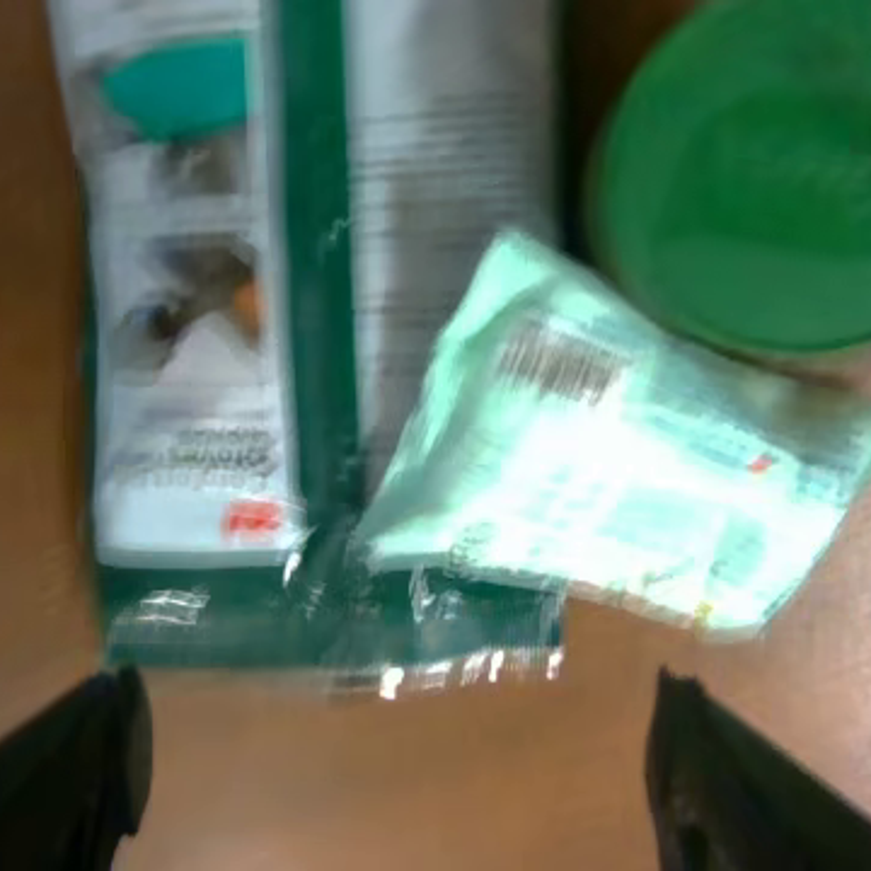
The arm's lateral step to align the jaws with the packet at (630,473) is 5.7 cm to the right.
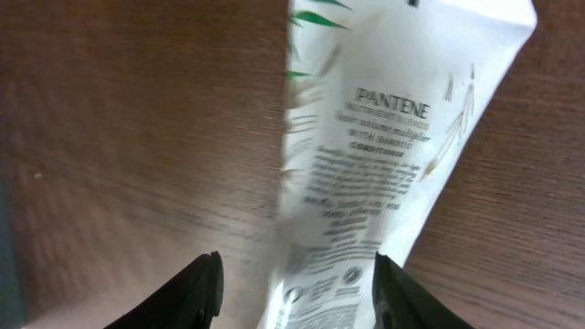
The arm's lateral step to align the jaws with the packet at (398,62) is 3.2 cm to the right.
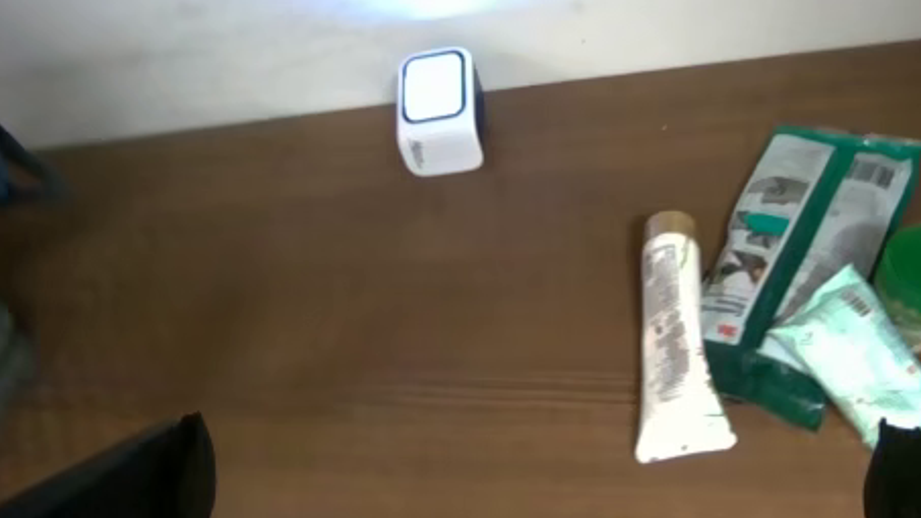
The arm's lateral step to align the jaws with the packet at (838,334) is 22.6 cm to the right.
